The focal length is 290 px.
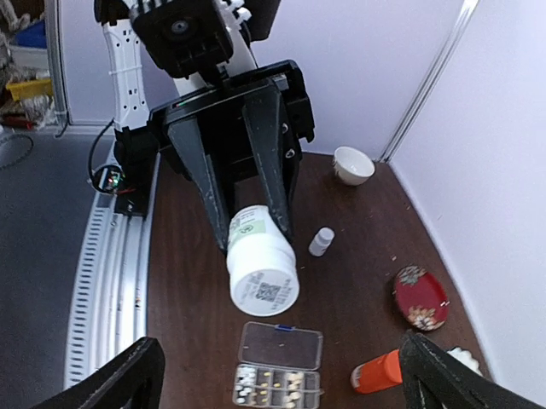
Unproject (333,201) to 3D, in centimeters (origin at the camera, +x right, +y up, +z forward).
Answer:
(13.8, 0.1, 70.4)

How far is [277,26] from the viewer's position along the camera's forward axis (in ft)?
1.913

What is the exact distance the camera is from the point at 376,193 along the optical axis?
30.59 inches

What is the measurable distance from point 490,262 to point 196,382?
0.678 m

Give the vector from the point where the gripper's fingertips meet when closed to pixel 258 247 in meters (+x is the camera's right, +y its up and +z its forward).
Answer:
(-0.009, 0.037, 0.017)

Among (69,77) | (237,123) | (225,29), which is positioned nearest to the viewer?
(225,29)

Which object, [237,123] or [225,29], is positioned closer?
[225,29]

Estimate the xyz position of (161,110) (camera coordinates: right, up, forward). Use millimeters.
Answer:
(-73, 58, 167)

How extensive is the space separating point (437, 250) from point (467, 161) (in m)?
0.252

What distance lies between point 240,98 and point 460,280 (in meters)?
0.741

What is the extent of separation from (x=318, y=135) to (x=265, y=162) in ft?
2.476

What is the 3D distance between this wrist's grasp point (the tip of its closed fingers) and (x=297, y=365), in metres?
0.383

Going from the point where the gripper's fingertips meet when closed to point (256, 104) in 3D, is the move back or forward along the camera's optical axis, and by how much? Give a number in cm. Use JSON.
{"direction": "forward", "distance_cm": 5.4}

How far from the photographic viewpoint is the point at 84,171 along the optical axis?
21.55 inches

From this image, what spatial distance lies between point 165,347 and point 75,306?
0.163 meters

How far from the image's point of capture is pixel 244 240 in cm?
11.4

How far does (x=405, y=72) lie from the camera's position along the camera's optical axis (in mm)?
729

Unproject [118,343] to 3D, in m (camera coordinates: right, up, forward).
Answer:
(-0.240, -0.214, 0.356)

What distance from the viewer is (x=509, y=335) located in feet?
1.539

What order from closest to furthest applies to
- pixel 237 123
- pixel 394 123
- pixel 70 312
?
1. pixel 237 123
2. pixel 70 312
3. pixel 394 123

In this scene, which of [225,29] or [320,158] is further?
[320,158]

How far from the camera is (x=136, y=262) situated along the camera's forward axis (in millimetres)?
456

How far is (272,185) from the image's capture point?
0.441ft

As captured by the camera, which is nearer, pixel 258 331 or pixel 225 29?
pixel 225 29

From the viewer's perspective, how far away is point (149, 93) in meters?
0.650

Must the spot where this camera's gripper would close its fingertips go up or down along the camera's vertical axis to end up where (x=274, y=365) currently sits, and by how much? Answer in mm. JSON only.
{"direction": "down", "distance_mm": 200}

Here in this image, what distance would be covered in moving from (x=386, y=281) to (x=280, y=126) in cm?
53.9
